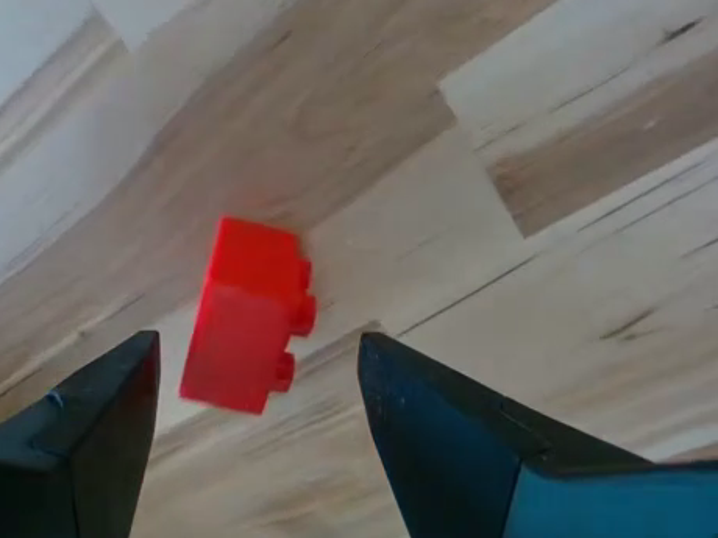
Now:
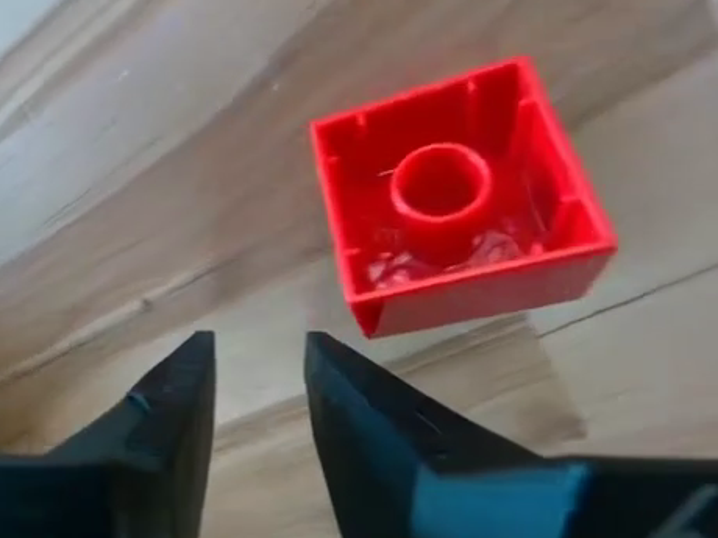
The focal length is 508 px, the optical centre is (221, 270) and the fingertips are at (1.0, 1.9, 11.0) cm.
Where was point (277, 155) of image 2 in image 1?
[164, 213]
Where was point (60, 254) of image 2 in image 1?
[11, 298]
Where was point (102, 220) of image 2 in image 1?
[42, 269]
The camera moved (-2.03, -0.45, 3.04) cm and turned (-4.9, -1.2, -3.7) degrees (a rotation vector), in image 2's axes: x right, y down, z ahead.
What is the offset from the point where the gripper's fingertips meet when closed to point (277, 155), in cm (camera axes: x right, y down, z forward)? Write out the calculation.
Match in image 1: (164, 213)
Lens distortion: small
Without the rotation = (164, 213) rotated by (4.9, 1.2, 3.7) degrees = (179, 165)
Disparity in x = 179 - 277 = -98 px
Pixels from centre = 179 - 221 = -42 px
Depth = (focal length × move right - pixels from centre × move ahead) / disparity = (508 × (-2.03) - (-42) × 3.04) / (-98) = (-1031.24 - (-127.68)) / (-98) = -903.56 / (-98) = 9.2 cm
Right of the camera = (x - centre x) × depth / focal length = (277 - 221) × 9.2 / 508 = 1.0 cm
Down from the camera = (y - centre y) × depth / focal length = (155 - 270) × 9.2 / 508 = -2.1 cm
From the fingertips = (right, down, depth) - fingertips = (1.0, -2.1, 9.2) - (1.0, 1.9, 11.0) = (0.0, -4.0, -1.8) cm
Between the fingers? no
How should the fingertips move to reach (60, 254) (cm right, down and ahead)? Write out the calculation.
Match in image 1: (11, 298)
Lens distortion: small
Without the rotation = (11, 298) rotated by (4.9, 1.2, 3.7) degrees = (23, 241)
Disparity in x = 23 - 60 = -37 px
Pixels from centre = 23 - 221 = -198 px
Depth = (focal length × move right - pixels from centre × move ahead) / disparity = (508 × (-2.03) - (-198) × 3.04) / (-37) = (-1031.24 - (-601.92)) / (-37) = -429.32 / (-37) = 11.6 cm
Right of the camera = (x - centre x) × depth / focal length = (60 - 221) × 11.6 / 508 = -3.7 cm
Down from the camera = (y - centre y) × depth / focal length = (254 - 270) × 11.6 / 508 = -0.4 cm
From the fingertips = (right, down, depth) - fingertips = (-3.7, -0.4, 11.6) - (1.0, 1.9, 11.0) = (-4.7, -2.3, 0.6) cm
Between the fingers? no
